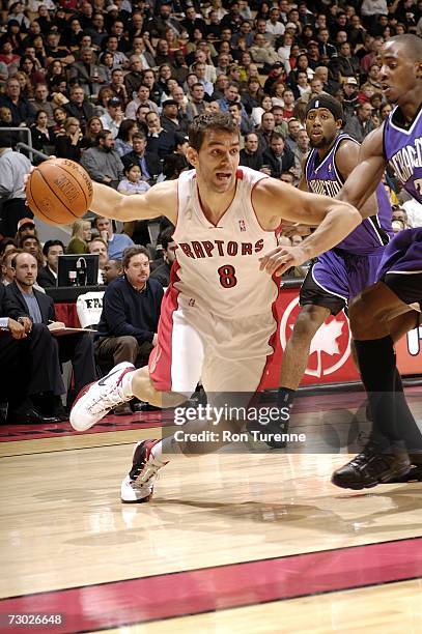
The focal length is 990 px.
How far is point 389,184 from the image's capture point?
1273 cm

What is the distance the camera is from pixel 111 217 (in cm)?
443

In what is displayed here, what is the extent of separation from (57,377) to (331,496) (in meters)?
3.46

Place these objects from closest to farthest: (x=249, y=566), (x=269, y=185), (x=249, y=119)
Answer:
(x=249, y=566) → (x=269, y=185) → (x=249, y=119)

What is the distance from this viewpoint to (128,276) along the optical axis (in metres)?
7.86

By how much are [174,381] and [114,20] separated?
11.4 m

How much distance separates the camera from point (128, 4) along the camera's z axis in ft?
50.1

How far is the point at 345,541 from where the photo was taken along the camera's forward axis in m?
3.56

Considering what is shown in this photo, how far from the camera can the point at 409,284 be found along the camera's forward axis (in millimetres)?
4219

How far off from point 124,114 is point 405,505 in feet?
31.5

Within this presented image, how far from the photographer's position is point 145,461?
443 cm

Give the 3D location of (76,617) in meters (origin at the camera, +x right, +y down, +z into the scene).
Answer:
(-0.37, 0.83, 2.72)

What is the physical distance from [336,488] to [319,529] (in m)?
0.90

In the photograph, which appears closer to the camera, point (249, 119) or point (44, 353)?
point (44, 353)

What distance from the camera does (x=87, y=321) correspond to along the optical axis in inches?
321

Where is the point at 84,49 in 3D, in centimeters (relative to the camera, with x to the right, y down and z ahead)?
(-171, -361, 1335)

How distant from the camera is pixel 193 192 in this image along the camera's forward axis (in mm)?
4340

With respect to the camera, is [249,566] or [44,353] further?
[44,353]

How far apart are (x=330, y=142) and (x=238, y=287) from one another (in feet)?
6.54

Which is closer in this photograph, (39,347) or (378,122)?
(39,347)

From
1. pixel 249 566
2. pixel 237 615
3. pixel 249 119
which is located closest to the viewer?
pixel 237 615

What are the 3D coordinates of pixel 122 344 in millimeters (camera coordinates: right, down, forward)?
(-684, 213, 7684)

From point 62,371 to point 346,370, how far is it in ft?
7.73
